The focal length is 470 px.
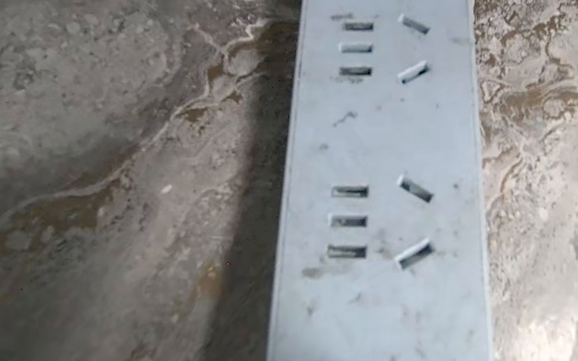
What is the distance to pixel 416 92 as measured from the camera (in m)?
0.110

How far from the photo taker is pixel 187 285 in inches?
5.08

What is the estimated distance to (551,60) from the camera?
0.149 meters

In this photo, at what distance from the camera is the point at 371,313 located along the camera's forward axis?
0.295ft

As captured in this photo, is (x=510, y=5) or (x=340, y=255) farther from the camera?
(x=510, y=5)

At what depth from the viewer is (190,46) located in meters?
0.156

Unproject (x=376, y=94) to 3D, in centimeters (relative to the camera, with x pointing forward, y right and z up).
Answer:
(11.2, 2.2, 1.9)

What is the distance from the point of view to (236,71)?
0.498 feet

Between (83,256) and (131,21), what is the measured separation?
0.227 feet

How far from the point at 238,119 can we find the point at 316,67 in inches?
1.41

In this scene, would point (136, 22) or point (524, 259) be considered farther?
point (136, 22)

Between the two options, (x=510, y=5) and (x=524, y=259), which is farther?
(x=510, y=5)

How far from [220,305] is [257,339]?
0.51 inches

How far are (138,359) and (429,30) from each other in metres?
0.106

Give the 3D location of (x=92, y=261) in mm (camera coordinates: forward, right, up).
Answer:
(133, -49, -20)

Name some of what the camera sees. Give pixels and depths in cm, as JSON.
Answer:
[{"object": "power strip", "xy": [389, 121], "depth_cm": 10.7}]

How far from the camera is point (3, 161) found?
0.144 m

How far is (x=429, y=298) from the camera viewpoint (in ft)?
0.292
